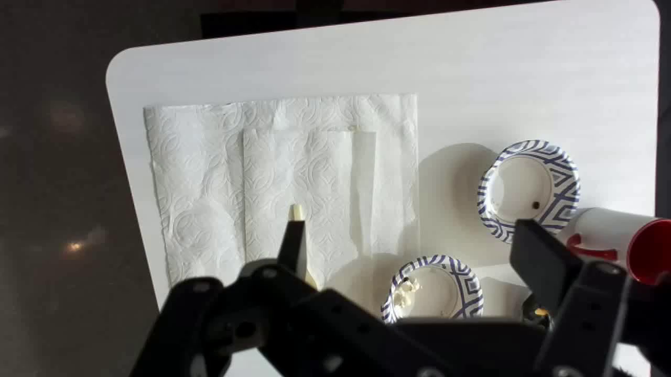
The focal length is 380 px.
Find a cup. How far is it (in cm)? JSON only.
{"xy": [623, 237], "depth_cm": 49.3}
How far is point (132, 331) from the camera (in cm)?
134.1
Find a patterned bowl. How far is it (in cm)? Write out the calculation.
Position in the image: (530, 182)
Endpoints: (477, 200), (578, 178)
Size in pixels = √((578 - 477)² + (200 - 178)²) = 103 px
Physical size ≈ 14.5 cm
Depth = focal length × physical size / size in pixels = 380 × 14.5 / 103 = 53.5 cm
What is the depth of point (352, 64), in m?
0.512
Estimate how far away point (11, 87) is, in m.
1.183
